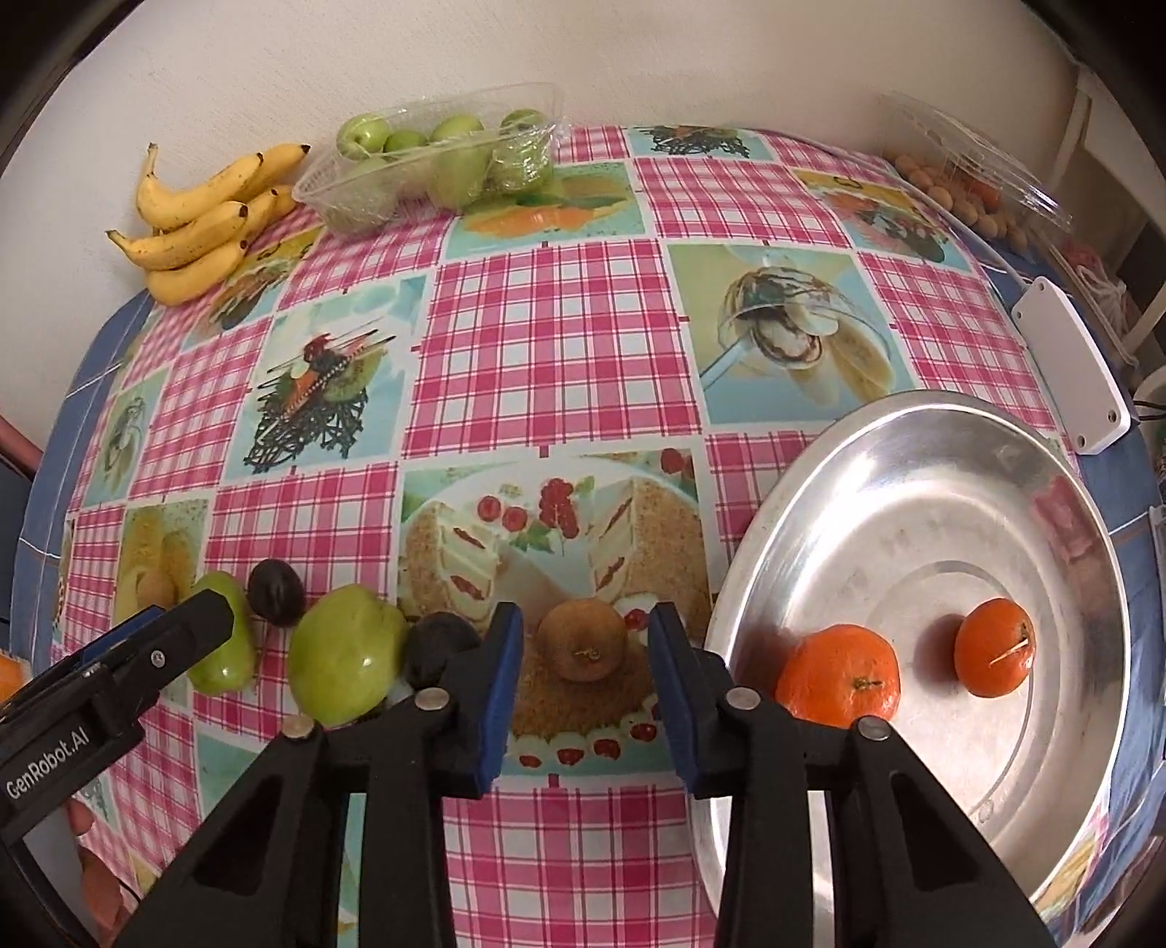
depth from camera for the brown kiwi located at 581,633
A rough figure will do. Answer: 121 mm
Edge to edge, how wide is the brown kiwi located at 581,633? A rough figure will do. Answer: 25 mm
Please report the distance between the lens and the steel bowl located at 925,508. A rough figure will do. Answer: 142 mm
